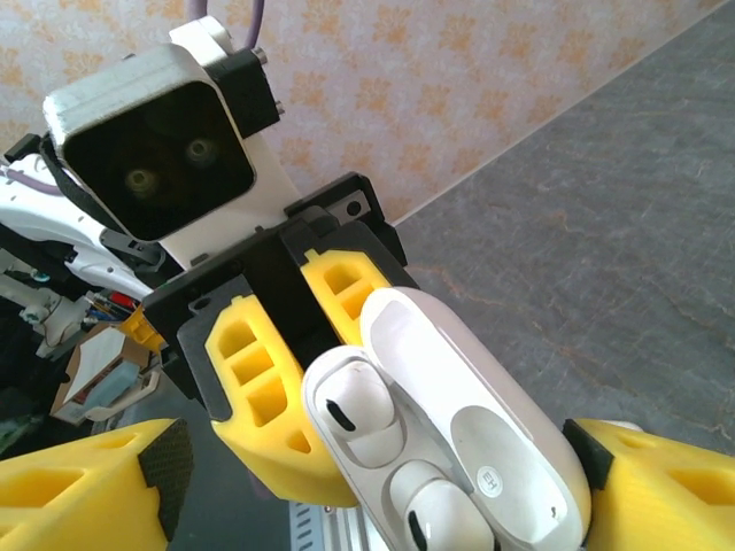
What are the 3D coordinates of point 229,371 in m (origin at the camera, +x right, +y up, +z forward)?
(-0.039, -0.027, 0.121)

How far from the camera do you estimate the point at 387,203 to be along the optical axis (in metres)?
0.766

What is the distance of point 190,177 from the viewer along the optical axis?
127mm

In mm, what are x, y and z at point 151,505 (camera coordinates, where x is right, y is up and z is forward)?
(-39, -41, 79)

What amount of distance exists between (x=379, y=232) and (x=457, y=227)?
44.8cm

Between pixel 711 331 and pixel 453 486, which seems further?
pixel 711 331

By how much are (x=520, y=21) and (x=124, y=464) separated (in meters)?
0.726

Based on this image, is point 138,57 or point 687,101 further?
point 687,101

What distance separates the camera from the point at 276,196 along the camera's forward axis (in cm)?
16.7

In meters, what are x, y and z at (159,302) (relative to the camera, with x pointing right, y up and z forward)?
(-0.071, -0.010, 0.148)

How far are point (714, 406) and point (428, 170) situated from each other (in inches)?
20.55

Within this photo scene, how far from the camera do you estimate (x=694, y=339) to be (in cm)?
35.7

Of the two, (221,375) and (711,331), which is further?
(711,331)

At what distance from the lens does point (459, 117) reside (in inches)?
27.54

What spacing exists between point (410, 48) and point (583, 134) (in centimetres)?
26.4

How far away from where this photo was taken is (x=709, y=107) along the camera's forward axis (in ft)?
1.622

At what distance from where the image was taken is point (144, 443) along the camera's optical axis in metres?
0.077

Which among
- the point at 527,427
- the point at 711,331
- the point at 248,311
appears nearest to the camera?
the point at 527,427

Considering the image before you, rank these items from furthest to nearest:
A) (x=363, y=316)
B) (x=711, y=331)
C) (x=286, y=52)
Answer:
(x=286, y=52), (x=711, y=331), (x=363, y=316)

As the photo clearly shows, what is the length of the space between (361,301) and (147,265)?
0.206m

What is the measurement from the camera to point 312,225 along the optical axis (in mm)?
150

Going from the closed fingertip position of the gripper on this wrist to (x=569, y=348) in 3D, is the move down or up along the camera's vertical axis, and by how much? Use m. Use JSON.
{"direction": "down", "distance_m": 0.036}

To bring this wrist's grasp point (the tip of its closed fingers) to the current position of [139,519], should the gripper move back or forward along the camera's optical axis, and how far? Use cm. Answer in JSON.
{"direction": "back", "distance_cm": 1.8}

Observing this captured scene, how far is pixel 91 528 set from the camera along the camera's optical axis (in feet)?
0.207

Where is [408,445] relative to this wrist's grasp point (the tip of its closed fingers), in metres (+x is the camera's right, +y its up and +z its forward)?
(0.007, -0.001, 0.001)

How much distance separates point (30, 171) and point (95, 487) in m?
0.380

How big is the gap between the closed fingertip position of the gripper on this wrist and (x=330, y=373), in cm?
1.8
